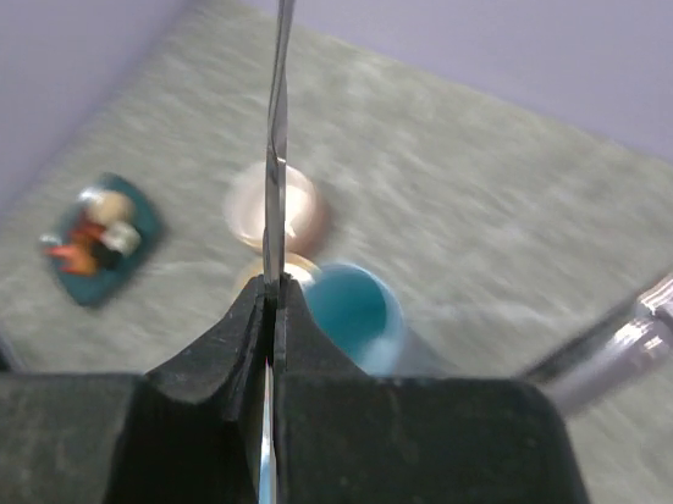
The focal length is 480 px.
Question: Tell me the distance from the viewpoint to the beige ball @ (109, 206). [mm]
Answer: Approx. 733 mm

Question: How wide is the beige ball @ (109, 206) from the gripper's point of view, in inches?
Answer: Approx. 3 in

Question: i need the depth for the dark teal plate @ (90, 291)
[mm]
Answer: Approx. 706 mm

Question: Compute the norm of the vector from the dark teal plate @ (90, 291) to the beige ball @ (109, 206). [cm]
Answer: Approx. 13 cm

